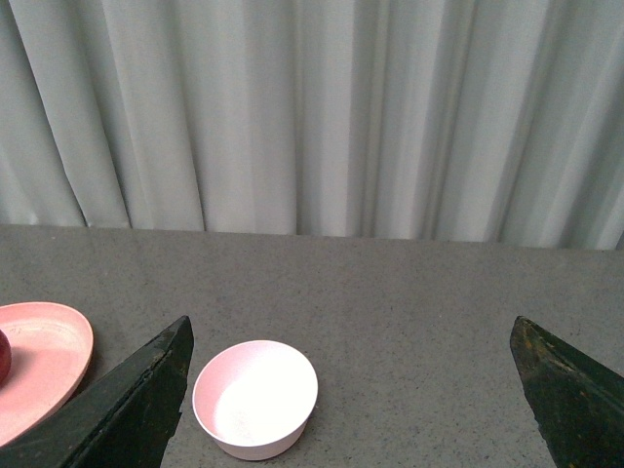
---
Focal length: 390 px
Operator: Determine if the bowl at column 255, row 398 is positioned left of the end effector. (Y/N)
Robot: Y
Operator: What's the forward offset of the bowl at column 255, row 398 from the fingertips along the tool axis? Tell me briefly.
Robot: 20.0 cm forward.
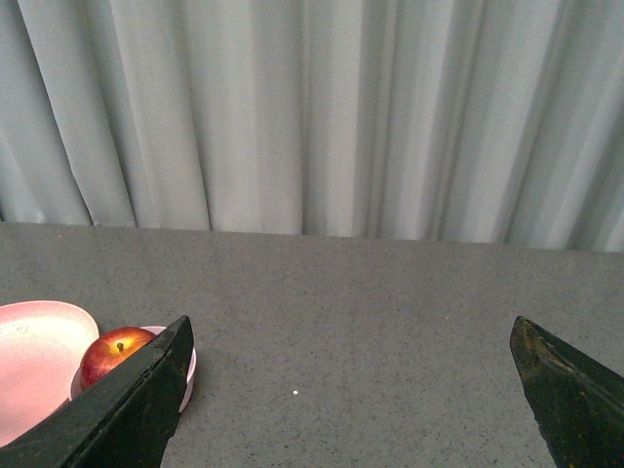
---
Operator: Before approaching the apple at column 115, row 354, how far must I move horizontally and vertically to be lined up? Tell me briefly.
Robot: Shift it 18.6 cm to the left and 19.4 cm down.
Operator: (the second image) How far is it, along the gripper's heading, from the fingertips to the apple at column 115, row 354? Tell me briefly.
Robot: 17.2 cm from the fingertips.
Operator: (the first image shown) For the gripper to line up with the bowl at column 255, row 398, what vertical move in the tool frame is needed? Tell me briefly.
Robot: Target offset 28.9 cm down.
